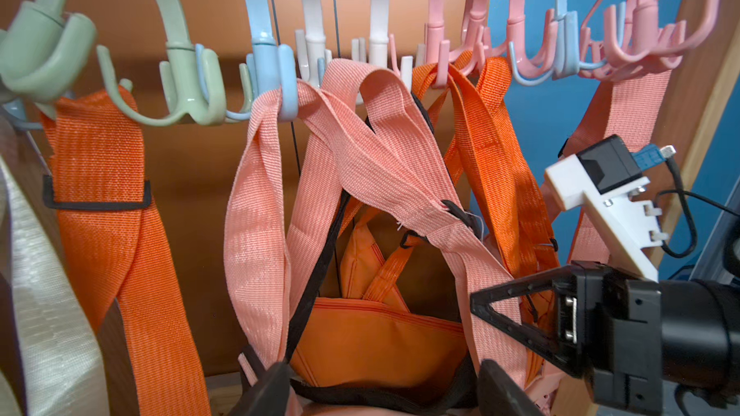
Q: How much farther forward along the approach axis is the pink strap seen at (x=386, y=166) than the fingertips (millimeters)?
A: 115 mm
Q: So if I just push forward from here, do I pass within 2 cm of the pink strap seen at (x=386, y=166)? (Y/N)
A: N
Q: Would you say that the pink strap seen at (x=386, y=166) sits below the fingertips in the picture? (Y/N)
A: N
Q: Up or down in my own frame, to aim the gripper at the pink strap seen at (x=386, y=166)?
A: up
